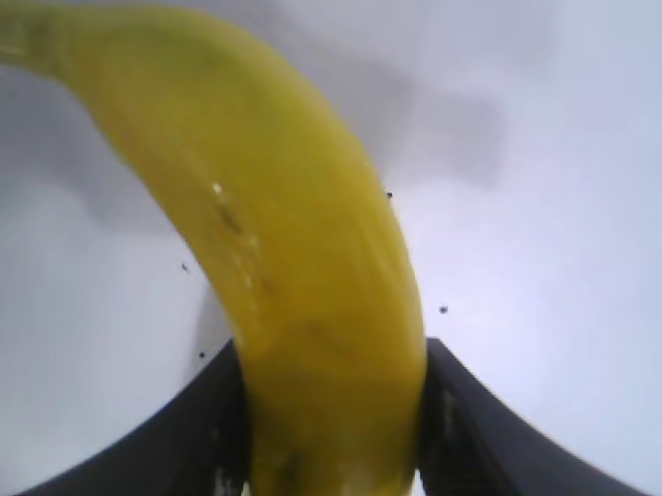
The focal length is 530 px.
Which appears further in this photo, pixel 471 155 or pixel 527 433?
pixel 471 155

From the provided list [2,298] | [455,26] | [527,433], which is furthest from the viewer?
[2,298]

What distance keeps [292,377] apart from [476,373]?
0.110 meters

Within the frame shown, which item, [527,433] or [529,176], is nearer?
[527,433]

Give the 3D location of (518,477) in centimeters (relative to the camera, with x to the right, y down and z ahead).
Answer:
(2.4, 3.1, 6.9)

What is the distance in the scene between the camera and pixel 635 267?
17.0 cm

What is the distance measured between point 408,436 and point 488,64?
10.7 cm

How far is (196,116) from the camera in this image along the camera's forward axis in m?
0.089

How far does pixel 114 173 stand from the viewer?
0.547 feet

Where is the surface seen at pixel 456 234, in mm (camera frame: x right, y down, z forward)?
(39, -1, 169)

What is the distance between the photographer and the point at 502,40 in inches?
5.95

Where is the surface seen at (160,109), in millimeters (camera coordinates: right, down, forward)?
(-29, -22, 90)

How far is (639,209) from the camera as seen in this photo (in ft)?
0.541

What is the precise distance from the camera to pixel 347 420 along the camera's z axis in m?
0.092

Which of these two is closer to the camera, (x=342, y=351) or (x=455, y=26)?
(x=342, y=351)

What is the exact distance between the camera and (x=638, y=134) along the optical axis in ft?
0.519

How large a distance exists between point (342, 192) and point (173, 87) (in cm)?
3.4

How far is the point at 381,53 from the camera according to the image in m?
0.153

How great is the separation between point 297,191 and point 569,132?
106mm

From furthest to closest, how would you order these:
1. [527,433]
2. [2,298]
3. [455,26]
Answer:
[2,298] > [455,26] > [527,433]

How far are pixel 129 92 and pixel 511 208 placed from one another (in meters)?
0.118

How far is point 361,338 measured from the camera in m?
0.090

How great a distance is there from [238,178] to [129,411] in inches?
5.46
